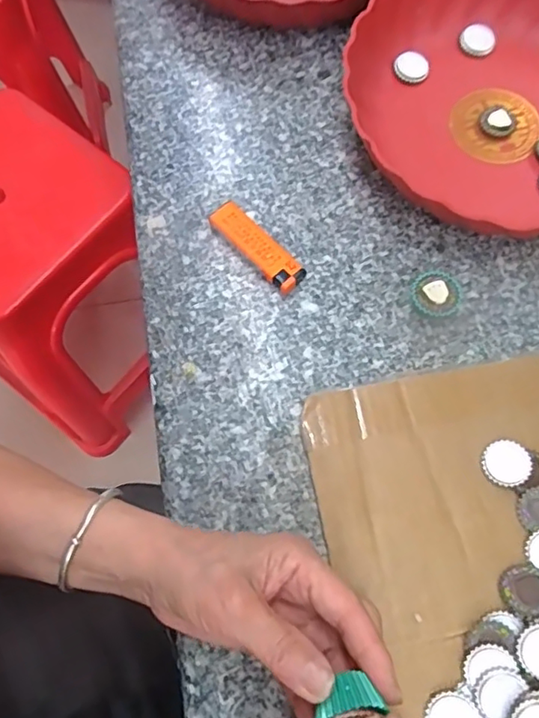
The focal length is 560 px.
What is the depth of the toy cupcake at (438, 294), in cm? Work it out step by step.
Endpoints: (411, 294), (460, 294)
Actual size ≈ 3.4 cm
Size in pixels = 460 - 411 = 49 px
Depth = focal length × actual size / size in pixels = 560 × 3.4 / 49 = 38.9 cm
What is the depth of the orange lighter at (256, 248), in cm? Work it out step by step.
Endpoints: (217, 208), (297, 285)
Actual size ≈ 8.0 cm
Size in pixels = √((297 - 217)² + (285 - 208)²) = 111 px
Depth = focal length × actual size / size in pixels = 560 × 8.0 / 111 = 40.4 cm
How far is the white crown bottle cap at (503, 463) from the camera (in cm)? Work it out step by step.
Endpoints: (480, 463), (533, 463)
Actual size ≈ 3.3 cm
Size in pixels = 533 - 480 = 53 px
Depth = focal length × actual size / size in pixels = 560 × 3.3 / 53 = 34.9 cm
